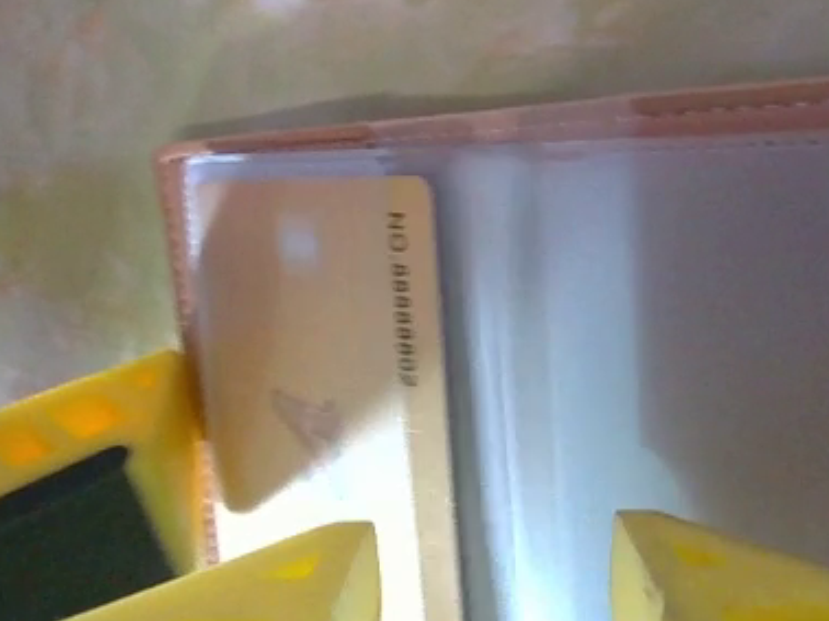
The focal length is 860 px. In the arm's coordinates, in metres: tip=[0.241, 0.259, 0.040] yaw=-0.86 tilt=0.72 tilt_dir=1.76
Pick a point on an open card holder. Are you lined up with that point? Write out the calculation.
Open card holder: at (757, 352)
Going straight down, the gripper lands at: (599, 486)
Error right in the image ≈ 0.020 m
Error up in the image ≈ 0.021 m
Image right, in the arm's axes = (cos(yaw), sin(yaw)) = (cos(-0.86), sin(-0.86)) = (0.652, -0.758)
Image up, in the arm's axes = (-sin(yaw), cos(yaw)) = (0.758, 0.652)
Move = error right * image right + error up * image up = 0.020 * (0.652, -0.758) + 0.021 * (0.758, 0.652) = (0.029, -0.001) m
Target = tip + move = (0.241, 0.259) + (0.029, -0.001) = (0.270, 0.258) m
Length of the move = sqrt(0.029^2 + (-0.001)^2) = 0.029 m
Lined up (within 0.02 m)? 0.029 >= 0.02, so no
